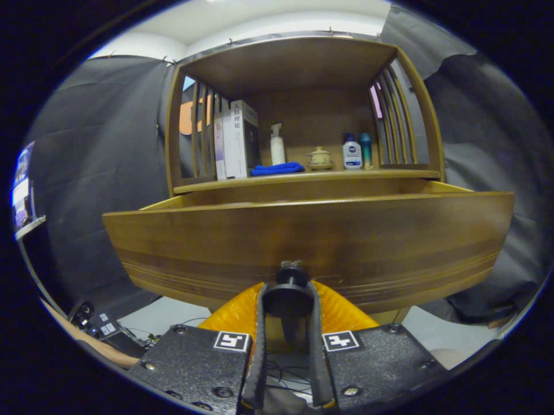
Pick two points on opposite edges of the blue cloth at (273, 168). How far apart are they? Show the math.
True size ≈ 14.2 cm
Opposite edges: (252, 170), (303, 166)
Size in the image = √((303 - 252)² + (170 - 166)²) = 51 px
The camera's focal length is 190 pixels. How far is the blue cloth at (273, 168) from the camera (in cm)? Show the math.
Depth = focal length × true size / size in the image = 190 × 14.2 / 51 = 52.9 cm
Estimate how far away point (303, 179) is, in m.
0.298
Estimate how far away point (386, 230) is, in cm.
13.0
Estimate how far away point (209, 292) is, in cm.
16.2
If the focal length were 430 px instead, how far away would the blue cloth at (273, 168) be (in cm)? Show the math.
Depth = focal length × true size / size in the image = 430 × 14.2 / 51 = 119.7 cm
